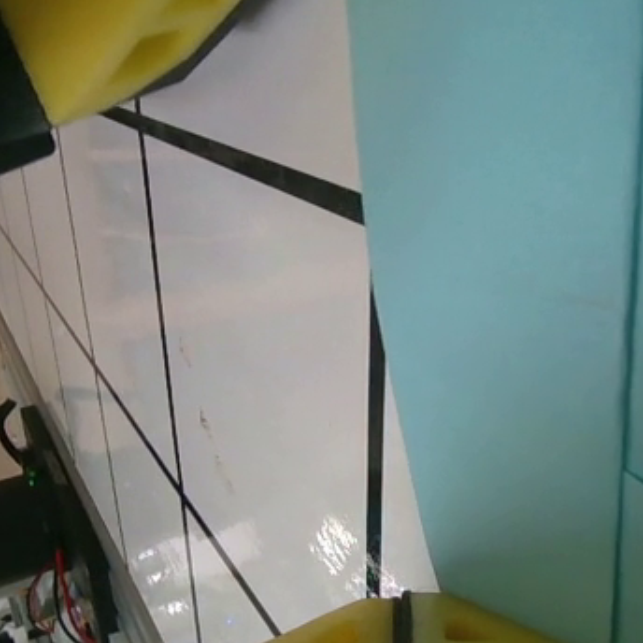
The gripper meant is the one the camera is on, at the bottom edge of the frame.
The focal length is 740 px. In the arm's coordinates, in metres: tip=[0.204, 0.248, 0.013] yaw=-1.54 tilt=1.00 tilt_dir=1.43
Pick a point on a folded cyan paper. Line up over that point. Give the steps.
Folded cyan paper: at (511, 247)
Spot straight below the gripper: (455, 616)
Gap right in the image ≈ 0.016 m
Gap up in the image ≈ 0.051 m
Image right, in the arm's axes = (cos(yaw), sin(yaw)) = (cos(-1.54), sin(-1.54)) = (0.031, -1.000)
Image up, in the arm's axes = (-sin(yaw), cos(yaw)) = (1.000, 0.031)
Move = gap right * image right + gap up * image up = 0.016 * (0.031, -1.000) + 0.051 * (1.000, 0.031) = (0.051, -0.014) m
New position = tip + move = (0.204, 0.248) + (0.051, -0.014) = (0.255, 0.234) m
Length of the move = sqrt(0.051^2 + (-0.014)^2) = 0.053 m
Lined up to begin with (within 0.02 m)? 0.053 >= 0.02, so no
